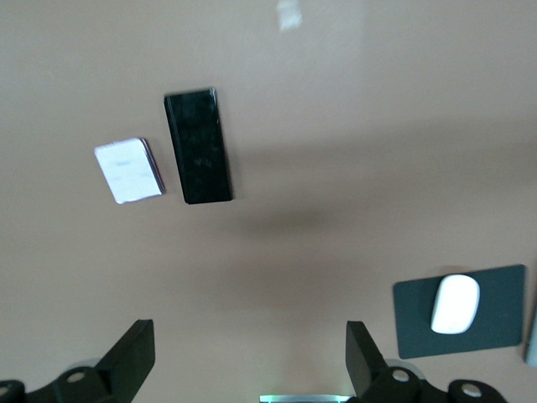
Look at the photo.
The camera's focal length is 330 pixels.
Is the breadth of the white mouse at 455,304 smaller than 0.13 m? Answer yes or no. Yes.
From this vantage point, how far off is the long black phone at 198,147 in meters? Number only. 0.455
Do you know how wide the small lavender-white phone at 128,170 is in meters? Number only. 0.077
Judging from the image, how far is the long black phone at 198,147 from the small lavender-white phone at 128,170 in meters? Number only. 0.106
